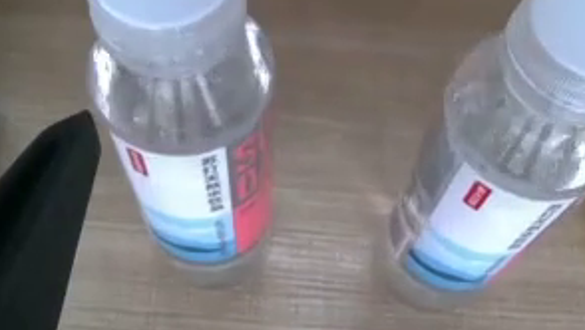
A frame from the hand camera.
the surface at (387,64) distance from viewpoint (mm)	390
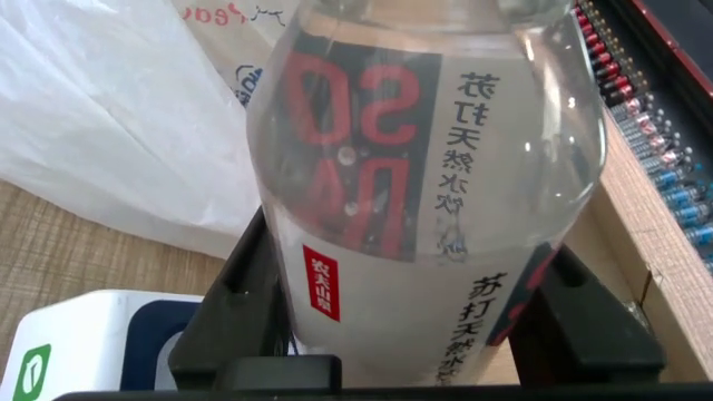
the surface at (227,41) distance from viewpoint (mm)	263
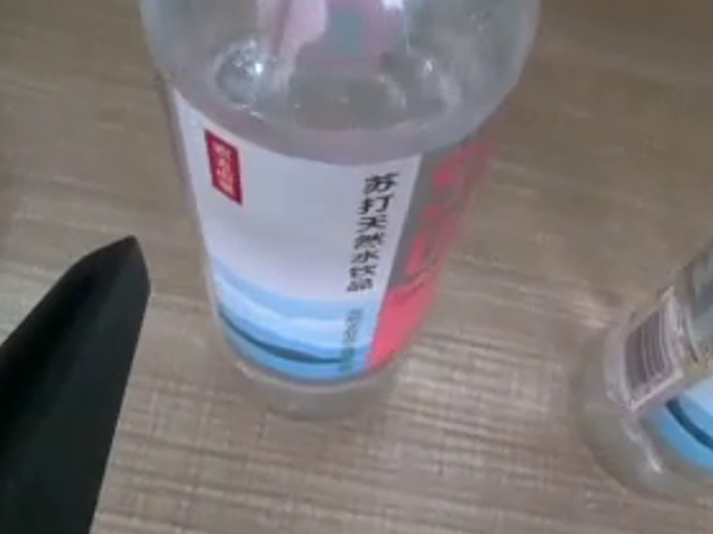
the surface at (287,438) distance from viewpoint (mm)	246
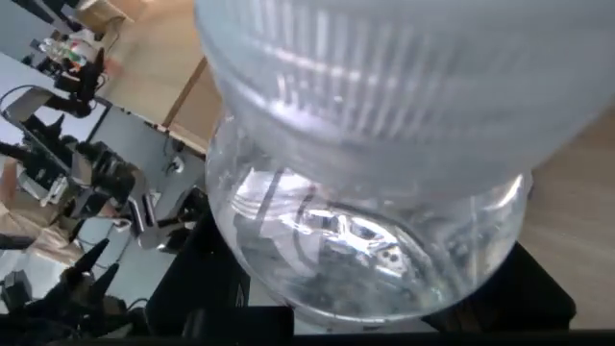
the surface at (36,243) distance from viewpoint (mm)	2076
